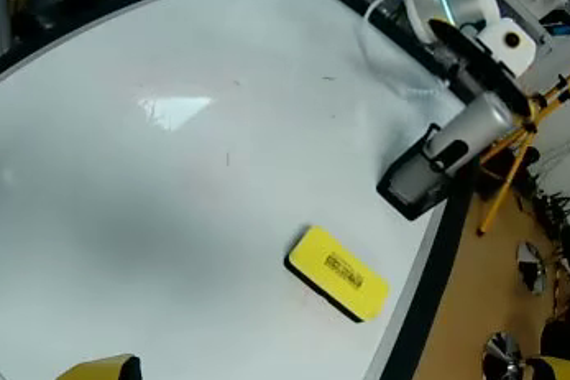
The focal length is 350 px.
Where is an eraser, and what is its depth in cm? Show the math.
Location: (337, 273)
Edges: (296, 240), (382, 312)
Span in the image = sqrt((382 - 296)**2 + (312 - 240)**2) = 112 px
True span ~ 11.7 cm
Distance from the camera = focal length * true span / span in the image = 350 * 11.7 / 112 = 36.6 cm
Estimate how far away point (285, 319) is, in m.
0.325
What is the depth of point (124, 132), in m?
0.321
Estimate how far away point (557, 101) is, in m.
1.473
